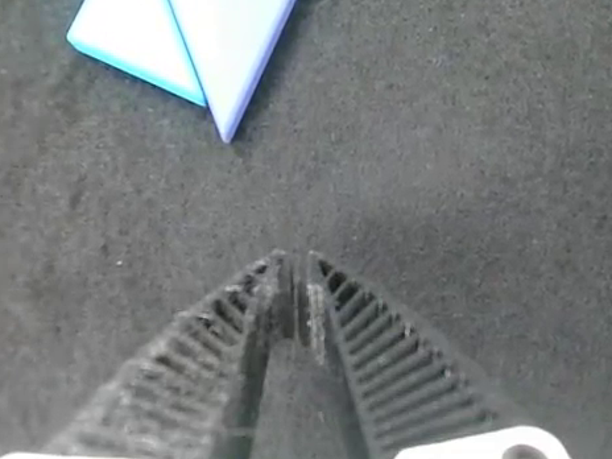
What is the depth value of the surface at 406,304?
151 millimeters.
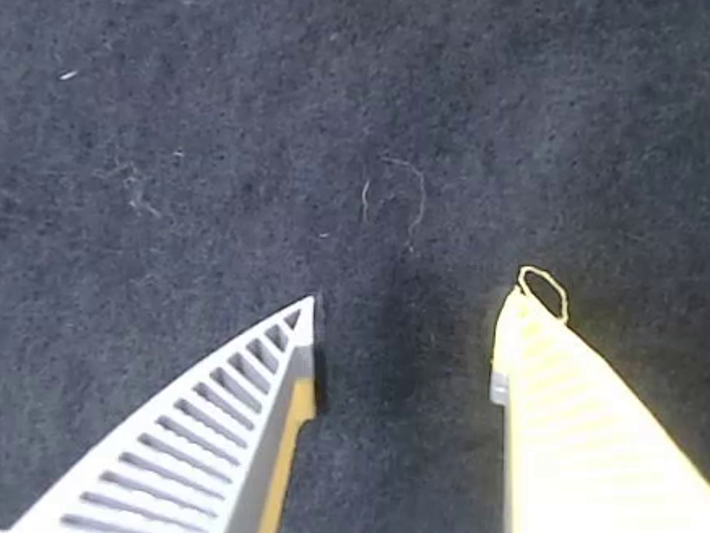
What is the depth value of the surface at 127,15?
162 millimeters.
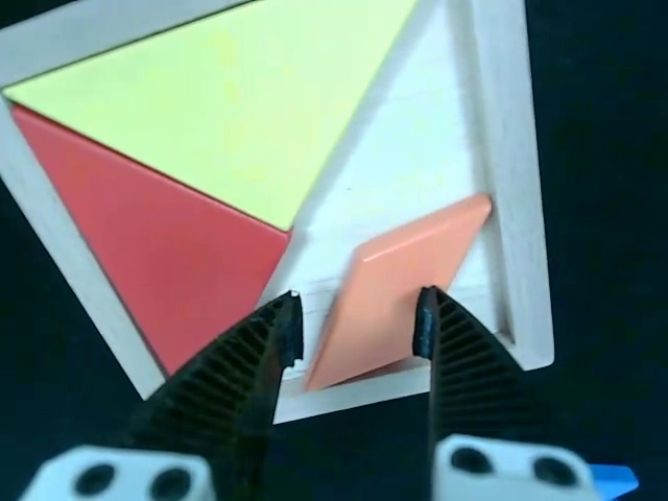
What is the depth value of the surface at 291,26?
101 millimeters.
